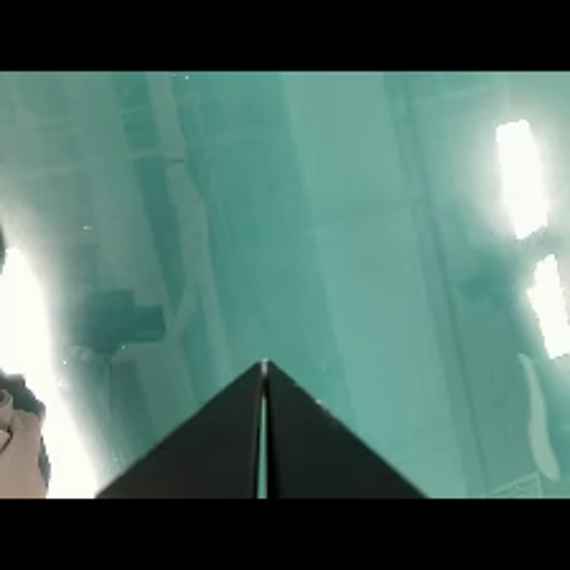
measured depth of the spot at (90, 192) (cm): 38.7
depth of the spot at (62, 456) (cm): 37.7
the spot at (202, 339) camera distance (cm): 40.2
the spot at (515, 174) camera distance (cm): 46.9
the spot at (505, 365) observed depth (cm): 46.3
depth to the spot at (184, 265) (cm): 40.1
